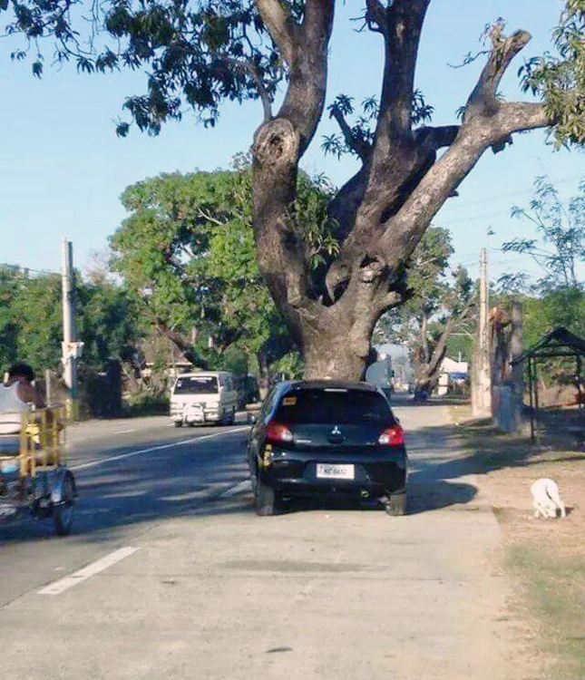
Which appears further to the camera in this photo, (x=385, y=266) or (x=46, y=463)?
(x=385, y=266)

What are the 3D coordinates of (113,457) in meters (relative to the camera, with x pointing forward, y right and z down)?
(26.20, -3.82, 2.51)

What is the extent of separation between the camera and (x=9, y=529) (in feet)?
46.4

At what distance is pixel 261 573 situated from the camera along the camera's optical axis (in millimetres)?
11000

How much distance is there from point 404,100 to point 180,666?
37.6 ft

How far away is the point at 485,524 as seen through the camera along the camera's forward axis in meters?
14.5

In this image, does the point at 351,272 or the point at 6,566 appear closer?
the point at 6,566

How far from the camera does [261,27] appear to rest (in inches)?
741

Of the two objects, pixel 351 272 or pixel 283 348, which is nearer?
pixel 351 272

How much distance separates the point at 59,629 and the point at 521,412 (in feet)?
85.5

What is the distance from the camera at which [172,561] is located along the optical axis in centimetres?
1164

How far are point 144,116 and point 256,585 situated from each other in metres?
9.92

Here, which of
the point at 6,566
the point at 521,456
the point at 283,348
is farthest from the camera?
the point at 283,348

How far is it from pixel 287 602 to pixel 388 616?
36.4 inches

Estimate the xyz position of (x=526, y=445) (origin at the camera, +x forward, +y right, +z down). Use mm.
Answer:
(29219, 5577, 2518)

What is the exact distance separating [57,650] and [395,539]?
584 cm

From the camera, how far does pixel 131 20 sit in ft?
57.7

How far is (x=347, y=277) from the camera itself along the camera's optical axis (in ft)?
57.7

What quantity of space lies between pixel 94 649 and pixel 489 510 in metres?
8.74

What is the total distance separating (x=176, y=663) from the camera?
7738 mm

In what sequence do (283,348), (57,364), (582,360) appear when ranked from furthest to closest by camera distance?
(283,348), (57,364), (582,360)

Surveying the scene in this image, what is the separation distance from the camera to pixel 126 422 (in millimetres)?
49625

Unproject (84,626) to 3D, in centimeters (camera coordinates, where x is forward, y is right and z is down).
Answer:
(876, -148, 205)
